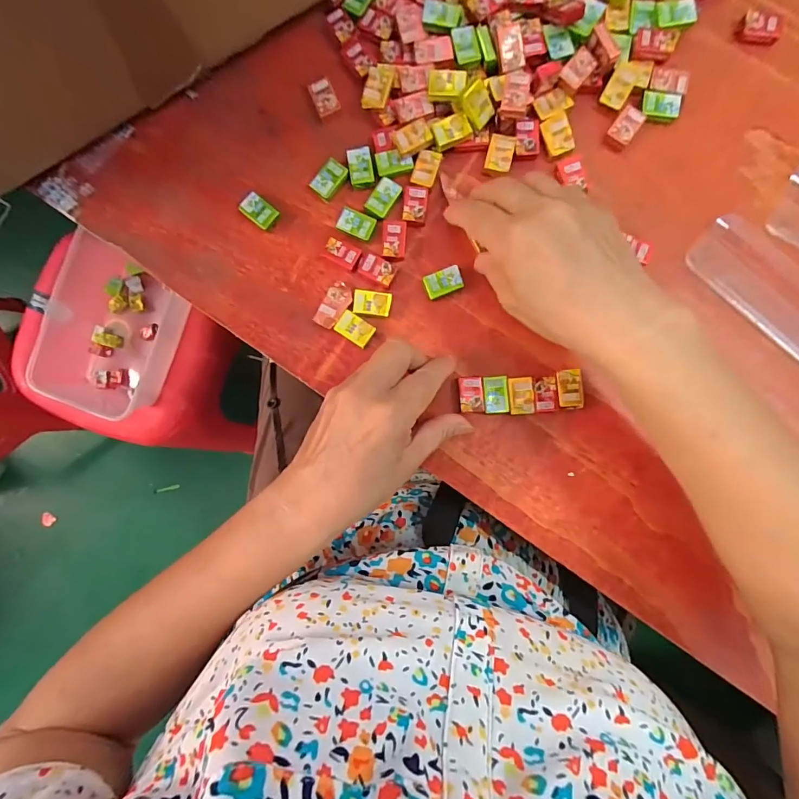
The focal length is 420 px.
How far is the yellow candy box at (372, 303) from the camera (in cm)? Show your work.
Opposite edges: (352, 303), (391, 302)
Real size ≈ 2.8 cm
Size in pixels = √((391 - 352)² + (303 - 302)²) = 39 px
Depth = focal length · real size / size in pixels = 420 · 2.8 / 39 = 30.2 cm
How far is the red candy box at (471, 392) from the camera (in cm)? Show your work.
Opposite edges: (471, 377), (471, 413)
Real size ≈ 2.6 cm
Size in pixels = 413 - 377 = 36 px
Depth = focal length · real size / size in pixels = 420 · 2.6 / 36 = 30.3 cm
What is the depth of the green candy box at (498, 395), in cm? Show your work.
Opposite edges: (495, 376), (497, 414)
Real size ≈ 2.7 cm
Size in pixels = √((497 - 495)² + (414 - 376)²) = 38 px
Depth = focal length · real size / size in pixels = 420 · 2.7 / 38 = 29.8 cm
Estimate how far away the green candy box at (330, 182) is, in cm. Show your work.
Opposite edges: (342, 164), (316, 194)
Real size ≈ 2.9 cm
Size in pixels = √((342 - 316)² + (194 - 164)²) = 40 px
Depth = focal length · real size / size in pixels = 420 · 2.9 / 40 = 30.4 cm
